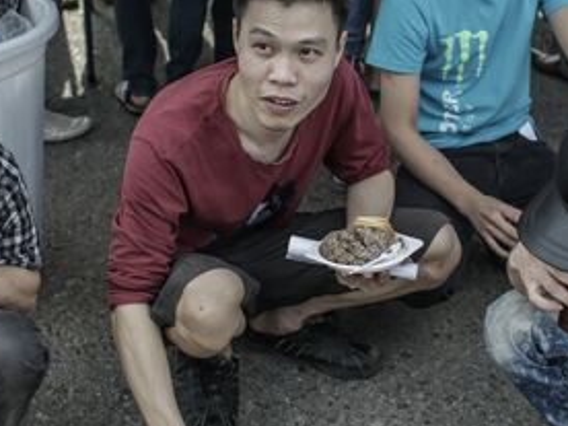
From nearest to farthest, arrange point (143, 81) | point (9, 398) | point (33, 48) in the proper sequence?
point (9, 398) < point (33, 48) < point (143, 81)

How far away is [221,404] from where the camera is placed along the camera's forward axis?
2.81 metres

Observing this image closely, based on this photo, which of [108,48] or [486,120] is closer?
[486,120]

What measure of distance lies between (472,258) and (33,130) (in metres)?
1.44

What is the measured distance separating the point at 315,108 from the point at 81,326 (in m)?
1.01

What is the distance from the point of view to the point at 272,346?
3.13 meters

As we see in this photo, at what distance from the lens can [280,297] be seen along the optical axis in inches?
116

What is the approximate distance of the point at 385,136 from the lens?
3240 mm

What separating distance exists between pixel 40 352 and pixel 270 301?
2.39 ft

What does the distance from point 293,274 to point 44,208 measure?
116 cm

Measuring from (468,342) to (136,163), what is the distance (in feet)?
3.96

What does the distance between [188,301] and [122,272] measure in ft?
0.57

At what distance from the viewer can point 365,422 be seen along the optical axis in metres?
2.89

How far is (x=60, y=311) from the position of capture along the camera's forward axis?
10.8 feet

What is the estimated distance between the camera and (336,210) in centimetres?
306

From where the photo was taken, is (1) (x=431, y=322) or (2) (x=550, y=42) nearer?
(1) (x=431, y=322)

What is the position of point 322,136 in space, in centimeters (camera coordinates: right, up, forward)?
(10, 20, 284)

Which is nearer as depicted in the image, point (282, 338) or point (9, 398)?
point (9, 398)

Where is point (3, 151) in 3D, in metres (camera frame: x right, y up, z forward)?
(-0.61, 0.13, 2.39)

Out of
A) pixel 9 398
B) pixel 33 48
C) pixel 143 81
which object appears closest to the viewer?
pixel 9 398

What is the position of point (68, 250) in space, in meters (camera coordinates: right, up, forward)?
(-0.70, -0.12, 3.58)

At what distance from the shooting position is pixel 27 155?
3.15 m

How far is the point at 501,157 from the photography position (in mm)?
3347
